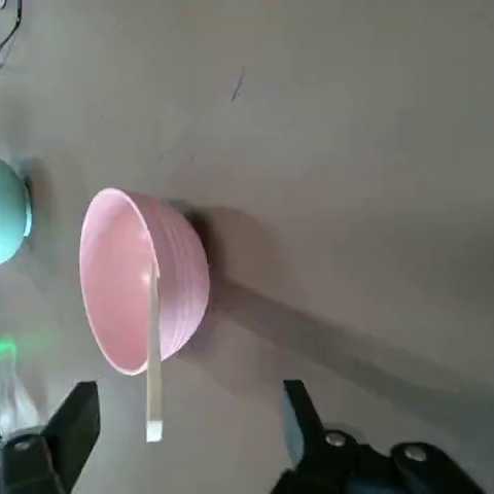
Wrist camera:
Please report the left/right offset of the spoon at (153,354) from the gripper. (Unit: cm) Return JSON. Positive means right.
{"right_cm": -1.2}
